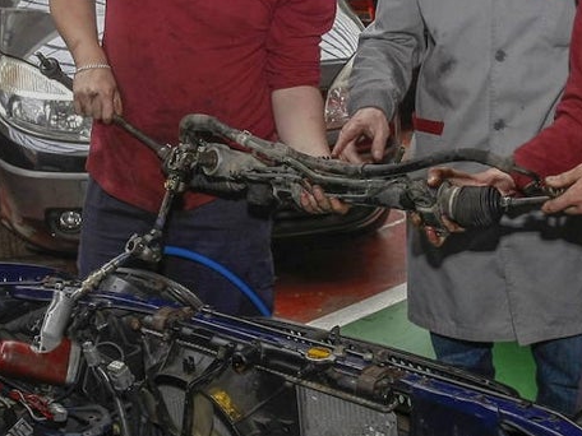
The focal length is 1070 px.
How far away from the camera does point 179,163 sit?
228 centimetres

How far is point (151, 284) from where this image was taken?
2287 millimetres

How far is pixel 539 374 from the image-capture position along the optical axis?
280 centimetres

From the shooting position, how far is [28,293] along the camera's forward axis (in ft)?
7.79

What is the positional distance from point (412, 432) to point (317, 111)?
118 centimetres

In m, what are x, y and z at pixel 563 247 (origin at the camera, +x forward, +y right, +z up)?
(2.58, 0.64, -0.07)

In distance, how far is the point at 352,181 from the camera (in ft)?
6.61

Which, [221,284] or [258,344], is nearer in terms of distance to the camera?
[258,344]

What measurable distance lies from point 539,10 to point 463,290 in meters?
0.69

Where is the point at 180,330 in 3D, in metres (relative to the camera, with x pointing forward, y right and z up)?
(2.04, -0.21, -0.21)

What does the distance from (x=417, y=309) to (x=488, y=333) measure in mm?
201

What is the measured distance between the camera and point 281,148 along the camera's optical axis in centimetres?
213

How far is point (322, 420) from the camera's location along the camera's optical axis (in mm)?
1885

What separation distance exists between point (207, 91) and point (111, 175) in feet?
1.12

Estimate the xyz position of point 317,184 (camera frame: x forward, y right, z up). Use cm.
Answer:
(209, 5, 7)

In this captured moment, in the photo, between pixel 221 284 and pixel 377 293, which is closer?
pixel 221 284

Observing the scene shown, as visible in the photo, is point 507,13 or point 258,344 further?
point 507,13

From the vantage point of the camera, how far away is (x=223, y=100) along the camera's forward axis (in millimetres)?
2685

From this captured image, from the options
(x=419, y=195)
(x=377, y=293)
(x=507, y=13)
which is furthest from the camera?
(x=377, y=293)

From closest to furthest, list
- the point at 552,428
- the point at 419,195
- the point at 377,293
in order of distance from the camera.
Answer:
the point at 552,428 → the point at 419,195 → the point at 377,293

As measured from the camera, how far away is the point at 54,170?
4.03 meters

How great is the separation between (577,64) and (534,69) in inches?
8.0

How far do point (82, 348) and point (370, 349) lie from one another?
0.61 metres
